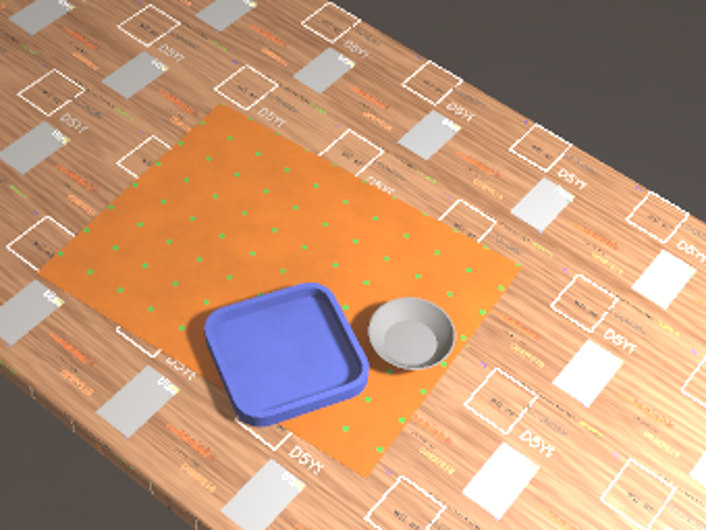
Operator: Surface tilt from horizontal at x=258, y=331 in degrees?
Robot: 0
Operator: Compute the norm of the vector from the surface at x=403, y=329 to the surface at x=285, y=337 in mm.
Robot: 123
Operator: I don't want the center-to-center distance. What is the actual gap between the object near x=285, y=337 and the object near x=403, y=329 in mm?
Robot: 11
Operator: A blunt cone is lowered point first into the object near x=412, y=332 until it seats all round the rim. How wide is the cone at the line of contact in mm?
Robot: 85
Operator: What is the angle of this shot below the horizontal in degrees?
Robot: 52
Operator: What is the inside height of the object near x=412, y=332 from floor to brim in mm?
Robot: 18
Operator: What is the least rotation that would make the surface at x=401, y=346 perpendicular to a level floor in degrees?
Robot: 89
